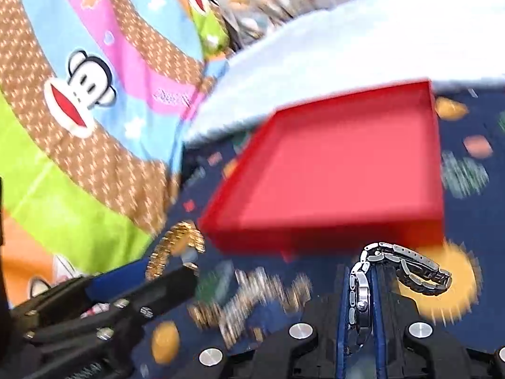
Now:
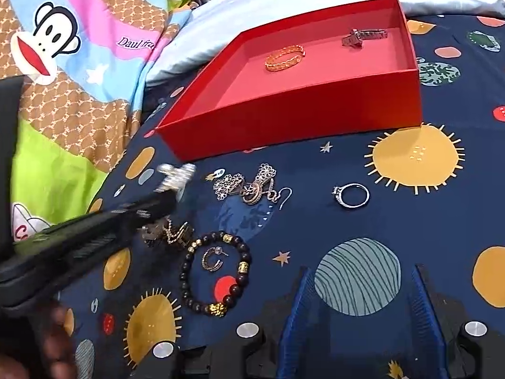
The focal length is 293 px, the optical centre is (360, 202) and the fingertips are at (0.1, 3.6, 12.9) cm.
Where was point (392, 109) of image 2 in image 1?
[417, 232]
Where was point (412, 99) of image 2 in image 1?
[436, 225]
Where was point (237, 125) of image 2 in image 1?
[273, 232]
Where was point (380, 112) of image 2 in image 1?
[406, 236]
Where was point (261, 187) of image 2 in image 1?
[298, 298]
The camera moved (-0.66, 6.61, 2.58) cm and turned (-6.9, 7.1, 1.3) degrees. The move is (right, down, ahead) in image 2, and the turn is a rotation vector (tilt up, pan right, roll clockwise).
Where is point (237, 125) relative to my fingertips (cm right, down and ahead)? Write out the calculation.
Match in image 1: (273, 232)
Lens distortion: too large to triangulate
Depth by eye ≈ 22.2 cm
Right of the camera ≈ -10.2 cm
Down from the camera ≈ -6.4 cm
Offset = (right, down, depth) - fingertips = (-10.2, -6.4, 22.2) - (0.1, 3.6, 12.9) = (-10.3, -10.0, 9.3) cm
Between the fingers? no
